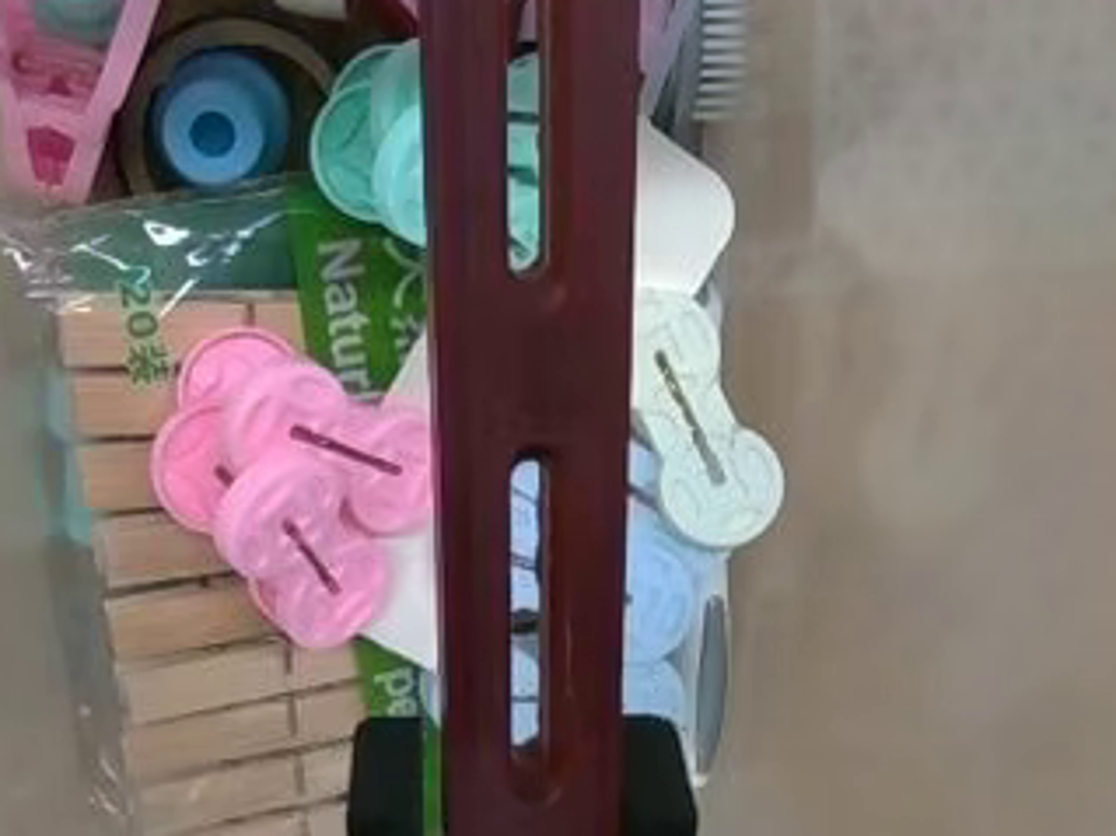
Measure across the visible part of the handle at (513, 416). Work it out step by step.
Real size ≈ 2.0 cm
Edges: (435, 416), (627, 416)
Size in pixels = 627 - 435 = 192 px
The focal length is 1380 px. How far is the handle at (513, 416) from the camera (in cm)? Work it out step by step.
Distance = focal length * real size / size in pixels = 1380 * 2.0 / 192 = 14.4 cm
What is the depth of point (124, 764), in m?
0.30
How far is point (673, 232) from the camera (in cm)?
27.2
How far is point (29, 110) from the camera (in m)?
0.25
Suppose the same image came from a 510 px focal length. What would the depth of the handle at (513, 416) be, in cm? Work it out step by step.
Distance = focal length * real size / size in pixels = 510 * 2.0 / 192 = 5.3 cm
